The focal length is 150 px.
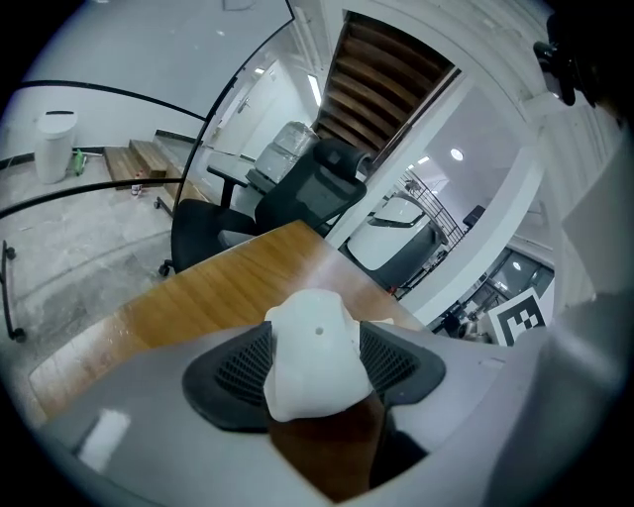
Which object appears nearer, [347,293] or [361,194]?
[347,293]

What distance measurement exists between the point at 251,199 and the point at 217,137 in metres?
1.830

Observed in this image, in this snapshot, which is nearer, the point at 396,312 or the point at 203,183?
the point at 396,312

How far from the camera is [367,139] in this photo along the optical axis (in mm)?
1981

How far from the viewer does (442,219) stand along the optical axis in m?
4.538

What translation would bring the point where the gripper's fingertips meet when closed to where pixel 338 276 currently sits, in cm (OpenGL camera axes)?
(4.7, -1.1, -26.8)

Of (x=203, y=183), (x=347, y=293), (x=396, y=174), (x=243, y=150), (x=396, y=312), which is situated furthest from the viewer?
(x=243, y=150)

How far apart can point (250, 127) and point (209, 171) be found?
9.848 feet

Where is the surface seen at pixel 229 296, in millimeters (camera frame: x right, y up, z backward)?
(-98, -50, -150)

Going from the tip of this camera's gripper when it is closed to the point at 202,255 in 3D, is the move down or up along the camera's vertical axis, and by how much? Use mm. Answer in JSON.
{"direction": "up", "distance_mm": 38}

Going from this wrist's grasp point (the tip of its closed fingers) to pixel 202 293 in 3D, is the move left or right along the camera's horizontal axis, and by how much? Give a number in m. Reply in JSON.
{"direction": "left", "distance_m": 0.126}

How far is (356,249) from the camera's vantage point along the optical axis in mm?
1484

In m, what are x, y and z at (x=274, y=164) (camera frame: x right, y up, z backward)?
(-0.552, 1.150, -1.773)

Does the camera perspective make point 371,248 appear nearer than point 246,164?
Yes

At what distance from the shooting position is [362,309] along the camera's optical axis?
0.328 metres

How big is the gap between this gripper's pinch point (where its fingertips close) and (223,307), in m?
0.109

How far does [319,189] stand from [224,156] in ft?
9.425

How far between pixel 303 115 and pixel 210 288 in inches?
189.49

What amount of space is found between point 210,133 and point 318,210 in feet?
9.398

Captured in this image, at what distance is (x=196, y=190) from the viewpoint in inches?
39.93

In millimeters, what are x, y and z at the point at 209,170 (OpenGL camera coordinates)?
(-548, 415, -613)

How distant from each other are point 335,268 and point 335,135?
115.61 inches

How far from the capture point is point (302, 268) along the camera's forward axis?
0.963 feet

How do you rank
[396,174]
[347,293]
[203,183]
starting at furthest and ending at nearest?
1. [203,183]
2. [396,174]
3. [347,293]

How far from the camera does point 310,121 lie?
334.6cm

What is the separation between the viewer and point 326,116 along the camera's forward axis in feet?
6.839

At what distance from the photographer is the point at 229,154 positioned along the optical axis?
2.618 m
